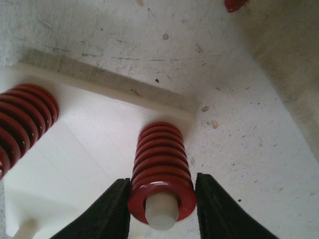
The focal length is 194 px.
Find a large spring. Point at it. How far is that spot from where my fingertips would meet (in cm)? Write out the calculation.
Where the fingertips would meet: pixel (160, 185), depth: about 9.6 cm
Large spring: pixel (160, 149), depth: about 9.4 cm
Forward = object depth - fingertip depth = 9.4 - 9.6 = -0.2 cm
Right of the fingertips: about 0.0 cm
Down from the fingertips: about -1.8 cm
Distance = sqrt(forward^2 + right^2 + down^2) = sqrt((-0.2)^2 + 0.0^2 + (-1.8)^2) = 1.8 cm
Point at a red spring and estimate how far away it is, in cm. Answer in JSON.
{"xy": [160, 164], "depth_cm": 8.7}
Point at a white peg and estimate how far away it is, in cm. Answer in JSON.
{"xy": [161, 211], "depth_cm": 7.3}
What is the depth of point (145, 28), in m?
0.111
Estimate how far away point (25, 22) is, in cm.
10.7
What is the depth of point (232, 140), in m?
0.147
